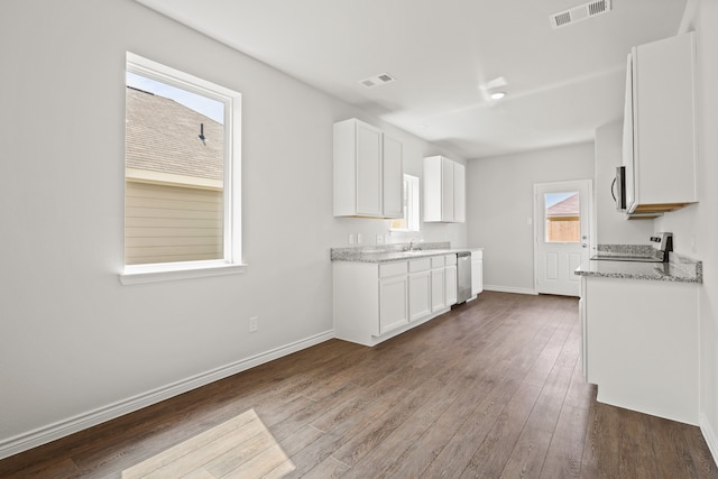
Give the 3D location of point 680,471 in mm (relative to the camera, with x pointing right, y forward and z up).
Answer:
(1544, 1744, -1116)

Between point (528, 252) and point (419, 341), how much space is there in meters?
4.03

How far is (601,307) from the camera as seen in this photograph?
2.41m

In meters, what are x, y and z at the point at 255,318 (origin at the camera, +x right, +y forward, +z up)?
(-0.91, 3.20, -0.69)

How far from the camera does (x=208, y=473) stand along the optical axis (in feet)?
5.75

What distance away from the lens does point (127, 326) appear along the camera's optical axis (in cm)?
237

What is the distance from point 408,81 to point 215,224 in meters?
2.38

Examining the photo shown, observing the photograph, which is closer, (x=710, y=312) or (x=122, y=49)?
(x=710, y=312)

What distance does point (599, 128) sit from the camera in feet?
17.2

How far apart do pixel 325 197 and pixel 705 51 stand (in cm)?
307

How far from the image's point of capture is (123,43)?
2383 mm

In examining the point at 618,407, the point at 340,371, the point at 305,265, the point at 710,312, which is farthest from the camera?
the point at 305,265

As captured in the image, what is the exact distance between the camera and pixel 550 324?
4508 millimetres

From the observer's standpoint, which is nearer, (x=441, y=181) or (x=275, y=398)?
(x=275, y=398)

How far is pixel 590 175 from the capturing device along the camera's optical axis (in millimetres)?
6277

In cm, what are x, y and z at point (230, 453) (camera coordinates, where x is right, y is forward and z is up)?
(-68, 192, -113)

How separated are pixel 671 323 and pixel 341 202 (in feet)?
9.61

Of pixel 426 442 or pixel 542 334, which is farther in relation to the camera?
pixel 542 334

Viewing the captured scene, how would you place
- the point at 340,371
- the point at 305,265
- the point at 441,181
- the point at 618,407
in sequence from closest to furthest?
the point at 618,407 < the point at 340,371 < the point at 305,265 < the point at 441,181

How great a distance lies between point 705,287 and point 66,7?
3991 millimetres

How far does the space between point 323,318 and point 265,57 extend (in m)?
2.60

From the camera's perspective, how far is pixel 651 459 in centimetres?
184

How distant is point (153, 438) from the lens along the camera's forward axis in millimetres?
2070
